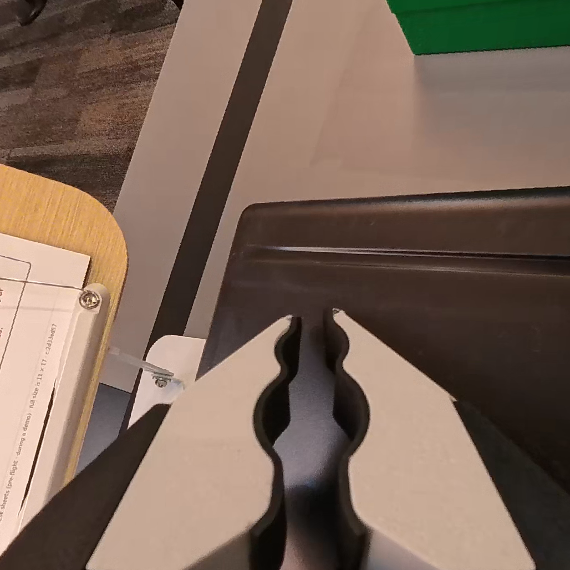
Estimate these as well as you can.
Pick the nearer of the grey table at (357, 108) and the wooden board at (95, 234). -> wooden board
Point (457, 320) vs point (259, 83): is the first one nearer the camera? (yes/no) -> Yes
Does point (432, 553) lie beyond 1.6 inches of the camera? (yes/no) -> Yes
How much distance separates the camera from point (178, 476), in inches? Number only. -> 2.9
Range to point (143, 283), in inches? Number only. -> 21.5
Depth to point (143, 184), please. (Unit: inches) Number only. -> 24.0
Please tell me the depth of point (110, 207) as seen from the camera. (Unit: inches) Number only. -> 72.2
